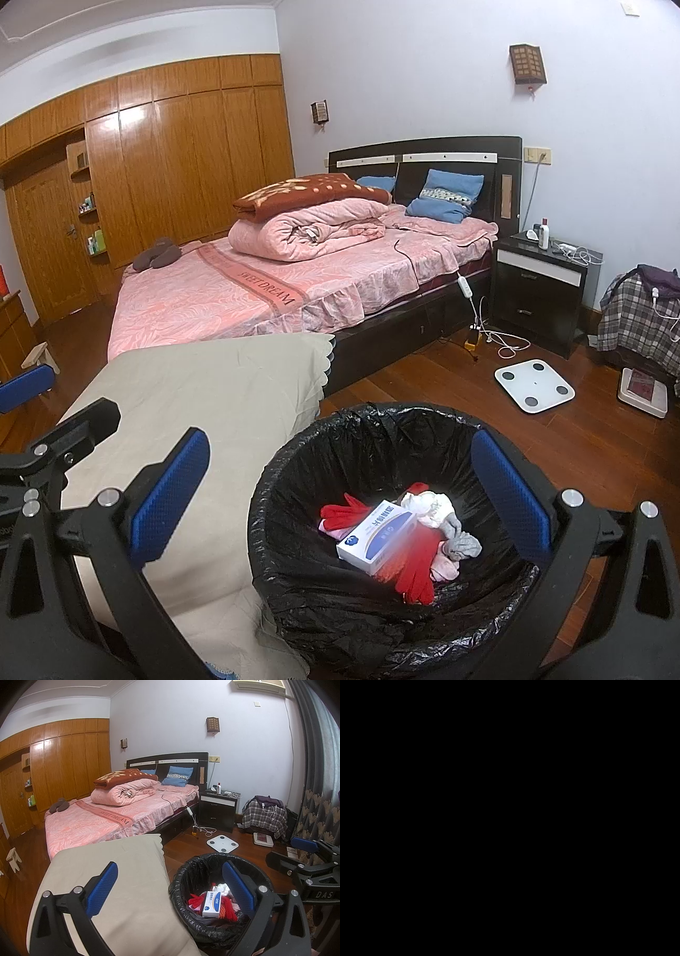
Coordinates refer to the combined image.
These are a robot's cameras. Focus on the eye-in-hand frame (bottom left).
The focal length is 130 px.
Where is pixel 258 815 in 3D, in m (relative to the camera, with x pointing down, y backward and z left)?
(-0.109, -1.333, -1.088)

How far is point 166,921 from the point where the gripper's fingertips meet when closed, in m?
0.254

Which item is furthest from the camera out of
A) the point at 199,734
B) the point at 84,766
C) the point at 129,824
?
the point at 84,766

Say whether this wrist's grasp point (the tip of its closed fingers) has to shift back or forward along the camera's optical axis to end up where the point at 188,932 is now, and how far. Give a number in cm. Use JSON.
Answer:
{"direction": "forward", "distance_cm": 10.5}

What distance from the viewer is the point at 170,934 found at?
23.3 cm

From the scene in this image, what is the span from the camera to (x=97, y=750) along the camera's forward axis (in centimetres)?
265.3

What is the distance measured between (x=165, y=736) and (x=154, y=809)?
1606mm

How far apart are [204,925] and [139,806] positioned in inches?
46.53

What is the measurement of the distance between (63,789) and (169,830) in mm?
2826

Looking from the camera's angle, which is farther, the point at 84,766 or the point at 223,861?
the point at 84,766

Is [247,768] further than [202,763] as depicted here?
No

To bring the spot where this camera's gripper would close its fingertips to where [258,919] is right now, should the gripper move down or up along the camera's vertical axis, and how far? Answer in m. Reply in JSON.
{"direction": "down", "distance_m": 0.018}

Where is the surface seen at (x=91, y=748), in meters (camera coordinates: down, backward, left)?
(-1.998, -2.519, 2.034)

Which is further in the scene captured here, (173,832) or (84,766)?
(84,766)

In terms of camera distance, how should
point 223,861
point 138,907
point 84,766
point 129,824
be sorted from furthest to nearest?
point 84,766 > point 129,824 > point 223,861 > point 138,907

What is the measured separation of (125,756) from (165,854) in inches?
102.73

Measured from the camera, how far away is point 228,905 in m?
0.365

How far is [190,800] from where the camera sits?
1.689m

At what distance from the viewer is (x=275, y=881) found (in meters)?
0.780

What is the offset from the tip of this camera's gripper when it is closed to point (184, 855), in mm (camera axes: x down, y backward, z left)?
(270, -1122, -137)

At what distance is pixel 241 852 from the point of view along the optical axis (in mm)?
1208

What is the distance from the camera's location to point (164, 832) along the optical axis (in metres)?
1.369

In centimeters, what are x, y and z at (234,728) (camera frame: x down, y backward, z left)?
(-133.6, -128.1, -90.3)

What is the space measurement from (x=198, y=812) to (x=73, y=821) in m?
1.516

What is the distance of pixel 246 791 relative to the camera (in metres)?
1.567

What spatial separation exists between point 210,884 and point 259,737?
1.877m

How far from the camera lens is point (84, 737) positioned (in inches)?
87.09
